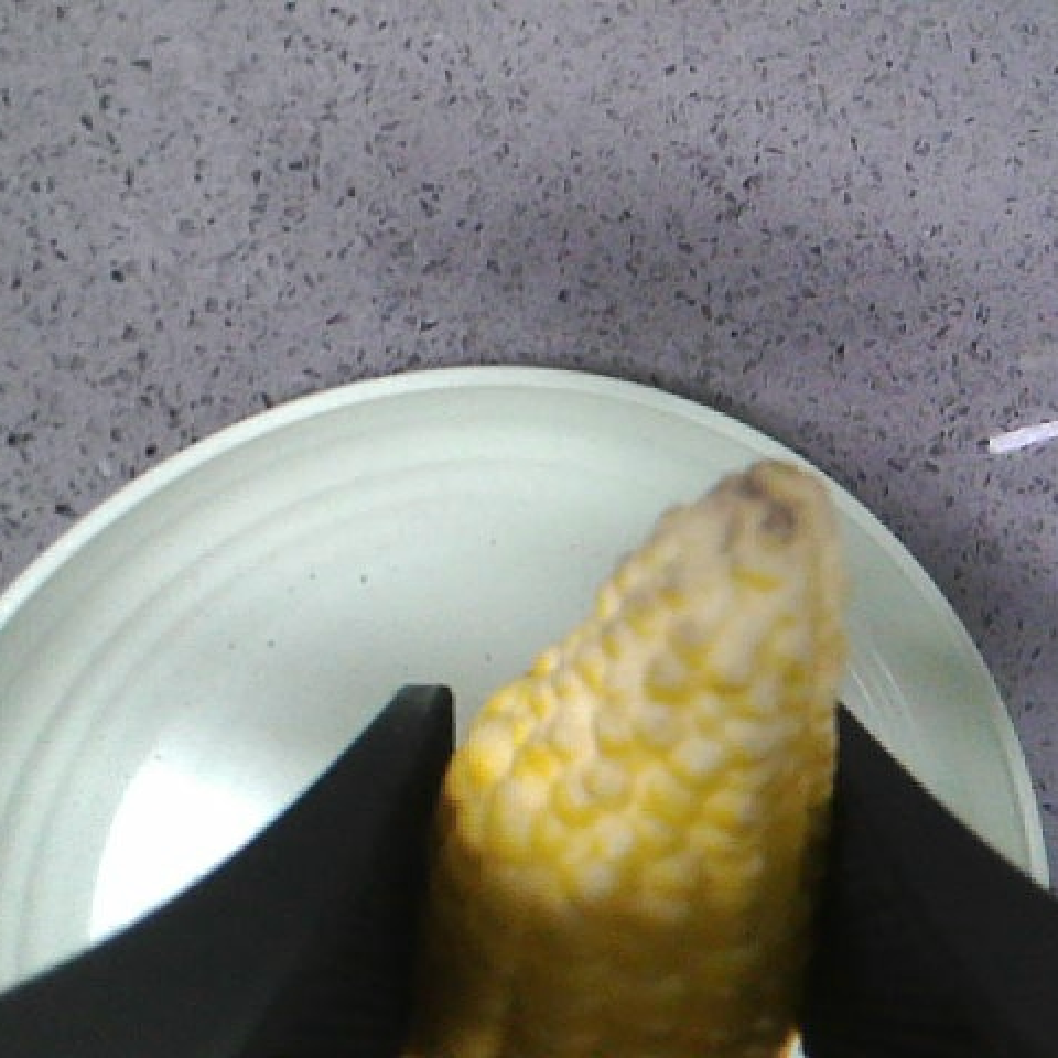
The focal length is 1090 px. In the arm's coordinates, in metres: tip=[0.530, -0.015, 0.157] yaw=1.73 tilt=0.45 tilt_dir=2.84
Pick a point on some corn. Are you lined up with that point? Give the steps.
Corn: pixel (635, 814)
Where the gripper would land: (625, 765)
Offset right in the image ~ -0.007 m
Offset up in the image ~ 0.003 m
Image right, in the arm's axes = (cos(yaw), sin(yaw)) = (cos(1.73), sin(1.73)) = (-0.159, 0.987)
Image up, in the arm's axes = (-sin(yaw), cos(yaw)) = (-0.987, -0.159)
Move = offset right * image right + offset up * image up = -0.007 * (-0.159, 0.987) + 0.003 * (-0.987, -0.159) = (-0.002, -0.007) m
Goal = tip + move = (0.530, -0.015) + (-0.002, -0.007) = (0.528, -0.022) m
Distance to move = sqrt((-0.002)**2 + (-0.007)**2) = 0.007 m
Lined up (within 0.02 m)? 0.007 < 0.02, so yes
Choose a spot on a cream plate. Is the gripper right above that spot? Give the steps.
Cream plate: pixel (371, 538)
Where the gripper would land: (625, 765)
Offset right in the image ~ -0.028 m
Offset up in the image ~ 0.023 m
Image right, in the arm's axes = (cos(yaw), sin(yaw)) = (cos(1.73), sin(1.73)) = (-0.159, 0.987)
Image up, in the arm's axes = (-sin(yaw), cos(yaw)) = (-0.987, -0.159)
Move = offset right * image right + offset up * image up = -0.028 * (-0.159, 0.987) + 0.023 * (-0.987, -0.159) = (-0.018, -0.031) m
Goal = tip + move = (0.530, -0.015) + (-0.018, -0.031) = (0.512, -0.046) m
Distance to move = sqrt((-0.018)**2 + (-0.031)**2) = 0.036 m
Lined up (within 0.02 m)? 0.036 >= 0.02, so no
